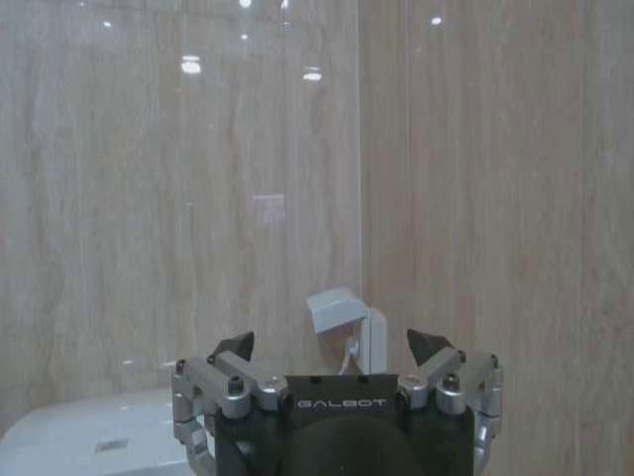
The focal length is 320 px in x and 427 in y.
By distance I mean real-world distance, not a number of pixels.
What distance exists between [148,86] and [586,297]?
0.799m

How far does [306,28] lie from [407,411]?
0.805 meters

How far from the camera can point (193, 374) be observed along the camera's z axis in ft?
0.498

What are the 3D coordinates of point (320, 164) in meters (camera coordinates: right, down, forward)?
(0.000, -0.146, 0.787)

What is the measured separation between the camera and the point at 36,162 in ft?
2.168

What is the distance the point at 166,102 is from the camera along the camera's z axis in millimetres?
708

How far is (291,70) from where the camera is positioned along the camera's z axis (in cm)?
78.1

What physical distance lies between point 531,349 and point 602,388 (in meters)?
0.068

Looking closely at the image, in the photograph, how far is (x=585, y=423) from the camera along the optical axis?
277 millimetres

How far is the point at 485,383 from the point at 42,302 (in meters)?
0.824

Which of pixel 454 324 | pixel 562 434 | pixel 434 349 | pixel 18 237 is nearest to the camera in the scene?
pixel 434 349

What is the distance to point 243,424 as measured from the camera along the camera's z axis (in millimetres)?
130

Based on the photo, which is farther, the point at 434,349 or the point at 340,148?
the point at 340,148

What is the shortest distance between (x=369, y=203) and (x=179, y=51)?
504 mm

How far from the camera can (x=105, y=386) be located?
687mm

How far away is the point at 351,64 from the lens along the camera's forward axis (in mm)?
819

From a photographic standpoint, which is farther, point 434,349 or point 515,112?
point 515,112

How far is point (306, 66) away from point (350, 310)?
45.7 cm

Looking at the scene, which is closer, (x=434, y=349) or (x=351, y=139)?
(x=434, y=349)

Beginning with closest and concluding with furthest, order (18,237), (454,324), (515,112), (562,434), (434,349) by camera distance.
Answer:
(434,349)
(562,434)
(515,112)
(454,324)
(18,237)

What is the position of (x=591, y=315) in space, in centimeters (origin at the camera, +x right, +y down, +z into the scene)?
(23.1, 4.5, 27.3)

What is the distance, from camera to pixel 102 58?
0.695 metres

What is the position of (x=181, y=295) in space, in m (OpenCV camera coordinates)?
(-0.309, 0.084, 0.718)
